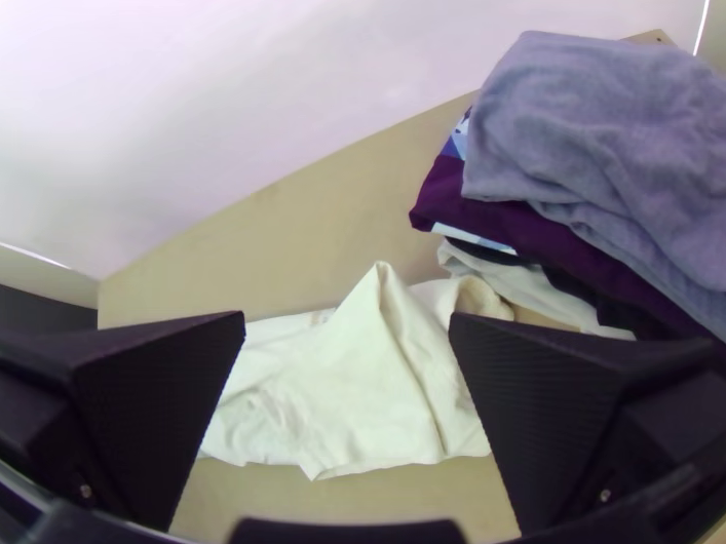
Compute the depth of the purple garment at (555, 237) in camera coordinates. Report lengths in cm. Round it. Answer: 20
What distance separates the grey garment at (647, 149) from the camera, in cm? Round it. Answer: 15
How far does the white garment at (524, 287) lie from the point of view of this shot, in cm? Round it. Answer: 26
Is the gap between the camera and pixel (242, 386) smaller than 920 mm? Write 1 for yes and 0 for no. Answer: 1
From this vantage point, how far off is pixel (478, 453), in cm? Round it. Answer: 28
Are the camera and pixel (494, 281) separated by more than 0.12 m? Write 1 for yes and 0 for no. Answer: 1
